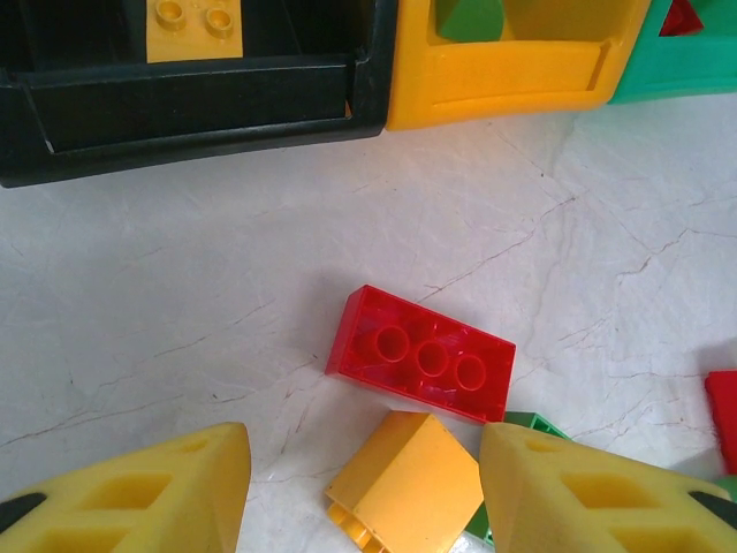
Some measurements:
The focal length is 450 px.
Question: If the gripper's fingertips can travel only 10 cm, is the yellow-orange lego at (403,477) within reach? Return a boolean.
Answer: true

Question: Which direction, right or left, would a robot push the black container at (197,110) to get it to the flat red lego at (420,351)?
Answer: right

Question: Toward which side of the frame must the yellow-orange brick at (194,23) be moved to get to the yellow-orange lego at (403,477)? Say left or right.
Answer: right

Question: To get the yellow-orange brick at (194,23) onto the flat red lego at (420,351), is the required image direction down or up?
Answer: down

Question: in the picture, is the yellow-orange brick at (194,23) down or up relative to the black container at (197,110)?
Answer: up

